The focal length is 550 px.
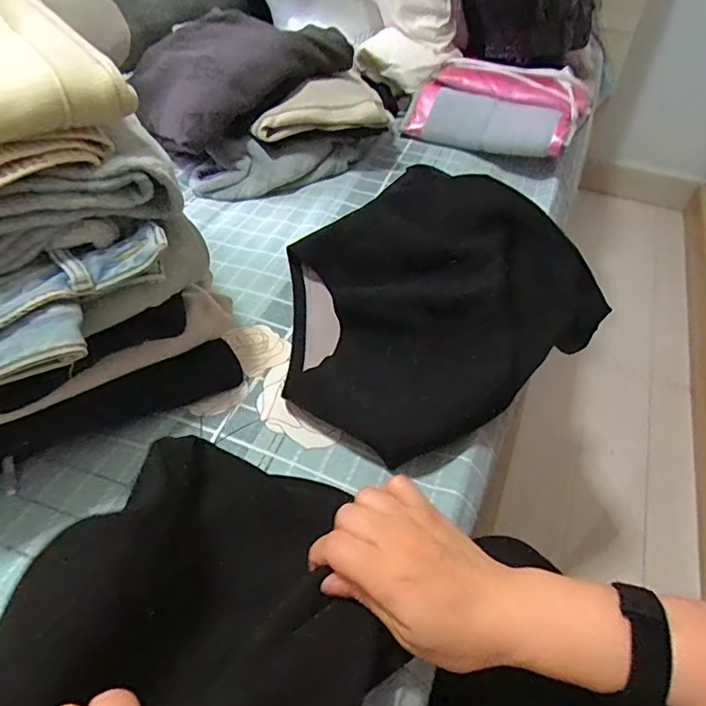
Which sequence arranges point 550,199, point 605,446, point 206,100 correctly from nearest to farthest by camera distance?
point 206,100, point 550,199, point 605,446

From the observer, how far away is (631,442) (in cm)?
106.4

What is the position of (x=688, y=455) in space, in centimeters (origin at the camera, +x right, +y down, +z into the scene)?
(61.6, 18.8, 101.2)

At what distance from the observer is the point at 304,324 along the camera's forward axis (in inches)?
22.64

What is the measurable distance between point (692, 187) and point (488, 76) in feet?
3.136

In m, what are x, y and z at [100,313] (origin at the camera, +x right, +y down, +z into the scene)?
(-0.184, -0.029, 0.401)

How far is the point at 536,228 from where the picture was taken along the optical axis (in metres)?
0.604

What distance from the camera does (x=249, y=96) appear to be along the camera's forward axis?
0.728 metres

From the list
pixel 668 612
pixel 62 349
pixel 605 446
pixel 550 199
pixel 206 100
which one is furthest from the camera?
pixel 605 446

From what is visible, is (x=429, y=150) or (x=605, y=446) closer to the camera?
(x=429, y=150)

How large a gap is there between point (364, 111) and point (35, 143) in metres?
0.490

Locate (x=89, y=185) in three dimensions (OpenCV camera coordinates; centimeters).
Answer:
(-18.2, -11.5, 38.0)

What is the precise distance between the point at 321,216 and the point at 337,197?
57mm

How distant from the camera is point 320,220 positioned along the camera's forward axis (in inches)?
27.74

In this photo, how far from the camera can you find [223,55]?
74.4 cm

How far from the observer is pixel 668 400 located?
1132 mm

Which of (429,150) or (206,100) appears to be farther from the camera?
(429,150)

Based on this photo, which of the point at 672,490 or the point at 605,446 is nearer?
the point at 672,490

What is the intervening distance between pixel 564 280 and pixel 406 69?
0.552m

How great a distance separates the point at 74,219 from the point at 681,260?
61.72 inches

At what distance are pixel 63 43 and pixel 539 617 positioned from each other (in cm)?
47.7

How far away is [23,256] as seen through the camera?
37.8 centimetres

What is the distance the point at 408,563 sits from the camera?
12.85 inches
